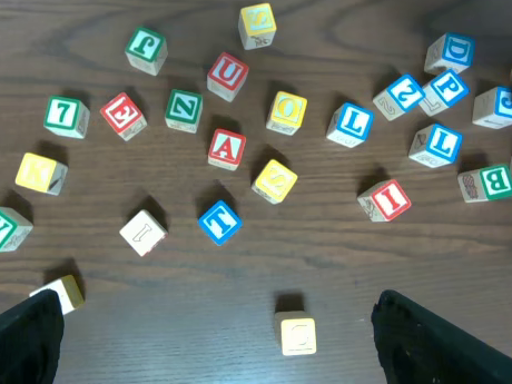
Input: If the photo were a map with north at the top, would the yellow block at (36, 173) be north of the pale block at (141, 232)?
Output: yes
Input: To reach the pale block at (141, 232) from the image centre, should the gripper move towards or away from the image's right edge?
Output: away from
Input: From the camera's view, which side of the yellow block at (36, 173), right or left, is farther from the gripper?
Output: left
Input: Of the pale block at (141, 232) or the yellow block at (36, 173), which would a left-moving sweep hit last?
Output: the yellow block
